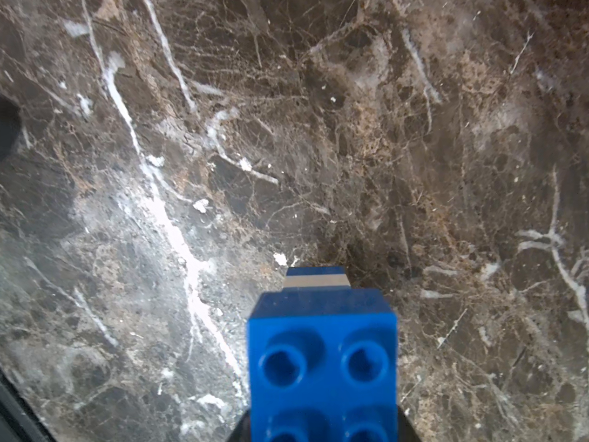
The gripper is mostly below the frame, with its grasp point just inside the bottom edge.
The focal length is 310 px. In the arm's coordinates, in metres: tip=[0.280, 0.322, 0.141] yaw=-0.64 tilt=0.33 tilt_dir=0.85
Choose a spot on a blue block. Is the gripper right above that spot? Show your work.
Blue block: at (321, 384)
Going straight down, the gripper lands at: (324, 424)
Error right in the picture: about -0.001 m
Error up in the picture: about 0.028 m
Picture right, in the arm's axes = (cos(yaw), sin(yaw)) = (cos(-0.64), sin(-0.64)) = (0.802, -0.597)
Picture up, in the arm's axes = (-sin(yaw), cos(yaw)) = (0.597, 0.802)
Move = error right * picture right + error up * picture up = -0.001 * (0.802, -0.597) + 0.028 * (0.597, 0.802) = (0.016, 0.023) m
New position = tip + move = (0.280, 0.322) + (0.016, 0.023) = (0.296, 0.345) m
Length of the move = sqrt(0.016^2 + 0.023^2) = 0.028 m
Lined up (within 0.02 m)? 0.028 >= 0.02, so no
